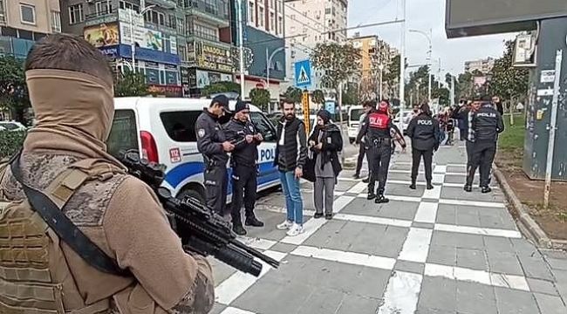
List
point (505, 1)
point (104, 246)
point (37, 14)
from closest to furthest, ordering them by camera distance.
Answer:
point (104, 246) < point (505, 1) < point (37, 14)

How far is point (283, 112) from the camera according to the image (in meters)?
5.38

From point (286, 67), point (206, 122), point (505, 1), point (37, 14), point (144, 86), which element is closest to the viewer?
point (206, 122)

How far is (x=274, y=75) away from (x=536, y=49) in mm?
54228

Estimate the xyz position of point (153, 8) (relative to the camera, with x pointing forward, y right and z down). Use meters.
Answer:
(35.53, -11.63, -13.35)

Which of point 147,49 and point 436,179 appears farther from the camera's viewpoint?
point 147,49

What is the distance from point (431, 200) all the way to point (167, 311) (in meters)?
6.58

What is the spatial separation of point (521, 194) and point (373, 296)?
15.3 feet

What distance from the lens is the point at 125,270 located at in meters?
1.06

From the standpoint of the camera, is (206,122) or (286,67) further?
(286,67)

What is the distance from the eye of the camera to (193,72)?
1650 inches

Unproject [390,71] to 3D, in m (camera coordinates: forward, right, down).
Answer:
(49.41, 13.34, -10.72)

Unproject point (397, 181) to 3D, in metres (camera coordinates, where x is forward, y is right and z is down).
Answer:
(8.65, 2.49, 0.54)

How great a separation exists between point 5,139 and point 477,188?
44.6 ft

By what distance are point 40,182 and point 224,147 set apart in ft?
12.1

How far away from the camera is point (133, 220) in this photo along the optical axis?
101cm

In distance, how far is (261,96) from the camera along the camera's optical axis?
140ft

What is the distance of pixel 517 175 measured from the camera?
8.51 m

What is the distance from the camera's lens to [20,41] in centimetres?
2755

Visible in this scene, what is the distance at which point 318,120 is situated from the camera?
5773 mm

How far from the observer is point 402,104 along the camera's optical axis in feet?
56.5

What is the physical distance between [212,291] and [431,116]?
7.39 m

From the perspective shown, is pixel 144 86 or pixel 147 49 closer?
pixel 144 86
